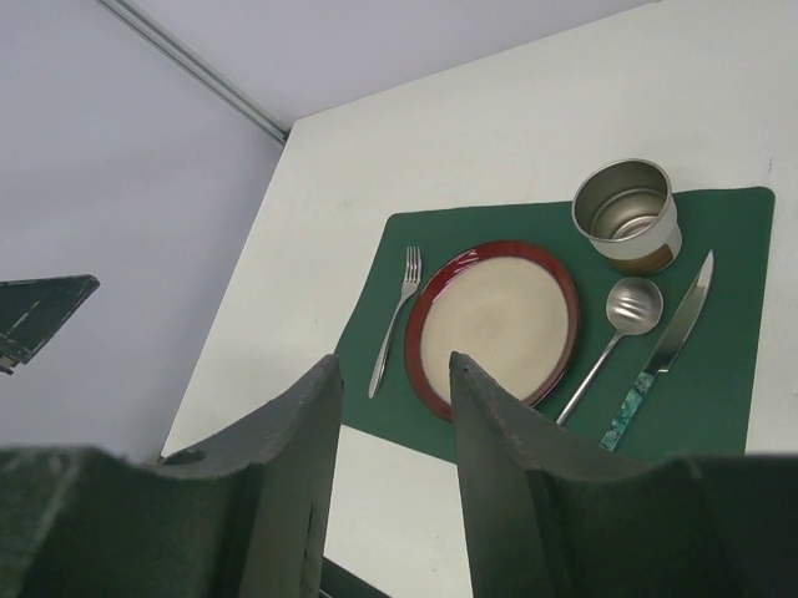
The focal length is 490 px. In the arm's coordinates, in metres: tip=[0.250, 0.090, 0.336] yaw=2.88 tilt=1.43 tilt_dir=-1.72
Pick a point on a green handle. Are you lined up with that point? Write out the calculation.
Green handle: pixel (644, 383)
Where the gripper would land if lowered straight down: (648, 489)
Offset right in the picture ≈ 0.016 m
Offset up in the picture ≈ 0.082 m
Picture right, in the arm's axes = (cos(yaw), sin(yaw)) = (cos(2.88), sin(2.88)) = (-0.966, 0.259)
Picture up, in the arm's axes = (-sin(yaw), cos(yaw)) = (-0.259, -0.966)
Move = offset right × picture right + offset up × picture up = 0.016 × (-0.966, 0.259) + 0.082 × (-0.259, -0.966) = (-0.037, -0.075) m
Target = tip + move = (0.250, 0.090) + (-0.037, -0.075) = (0.213, 0.015) m
Length of the move = √((-0.037)² + (-0.075)²) = 0.084 m
Lined up (within 0.02 m)? 0.084 ≥ 0.02, so no
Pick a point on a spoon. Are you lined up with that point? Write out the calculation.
Spoon: pixel (636, 298)
Where the gripper would land if lowered straight down: (648, 489)
Offset right in the picture ≈ 0.030 m (measured in the arm's xy plane; from this camera angle, the point appears left of the landing spot)
Offset up in the picture ≈ 0.150 m
Picture right, in the arm's axes = (cos(yaw), sin(yaw)) = (cos(2.88), sin(2.88)) = (-0.966, 0.259)
Picture up, in the arm's axes = (-sin(yaw), cos(yaw)) = (-0.259, -0.966)
Move = offset right × picture right + offset up × picture up = 0.030 × (-0.966, 0.259) + 0.150 × (-0.259, -0.966) = (-0.068, -0.137) m
Target = tip + move = (0.250, 0.090) + (-0.068, -0.137) = (0.182, -0.047) m
Length of the move = √((-0.068)² + (-0.137)²) = 0.153 m
Lined up (within 0.02 m)? 0.153 ≥ 0.02, so no
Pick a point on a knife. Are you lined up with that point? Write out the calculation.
Knife: pixel (671, 341)
Where the gripper would land if lowered straight down: (648, 489)
Offset right in the picture ≈ 0.044 m
Offset up in the picture ≈ 0.112 m
Picture right, in the arm's axes = (cos(yaw), sin(yaw)) = (cos(2.88), sin(2.88)) = (-0.966, 0.259)
Picture up, in the arm's axes = (-sin(yaw), cos(yaw)) = (-0.259, -0.966)
Move = offset right × picture right + offset up × picture up = 0.044 × (-0.966, 0.259) + 0.112 × (-0.259, -0.966) = (-0.072, -0.097) m
Target = tip + move = (0.250, 0.090) + (-0.072, -0.097) = (0.178, -0.007) m
Length of the move = √((-0.072)² + (-0.097)²) = 0.121 m
Lined up (within 0.02 m)? 0.121 ≥ 0.02, so no
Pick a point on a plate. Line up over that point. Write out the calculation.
Plate: pixel (500, 305)
Where the gripper would land if lowered straight down: (648, 489)
Offset right in the picture ≈ -0.100 m
Offset up in the picture ≈ 0.192 m
Picture right, in the arm's axes = (cos(yaw), sin(yaw)) = (cos(2.88), sin(2.88)) = (-0.966, 0.259)
Picture up, in the arm's axes = (-sin(yaw), cos(yaw)) = (-0.259, -0.966)
Move = offset right × picture right + offset up × picture up = -0.100 × (-0.966, 0.259) + 0.192 × (-0.259, -0.966) = (0.047, -0.211) m
Target = tip + move = (0.250, 0.090) + (0.047, -0.211) = (0.297, -0.121) m
Length of the move = √(0.047² + (-0.211)²) = 0.216 m
Lined up before moving (within 0.02 m)? 0.216 ≥ 0.02, so no
